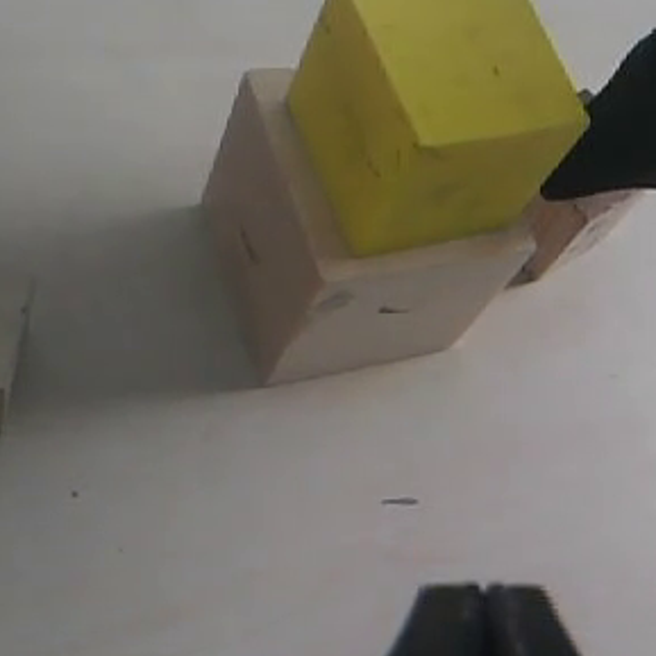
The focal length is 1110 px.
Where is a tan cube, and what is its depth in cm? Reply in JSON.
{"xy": [328, 309], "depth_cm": 35.6}
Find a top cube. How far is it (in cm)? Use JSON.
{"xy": [432, 98], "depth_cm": 30.0}
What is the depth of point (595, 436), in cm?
45.1
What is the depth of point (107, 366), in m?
0.38
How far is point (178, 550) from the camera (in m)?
0.36
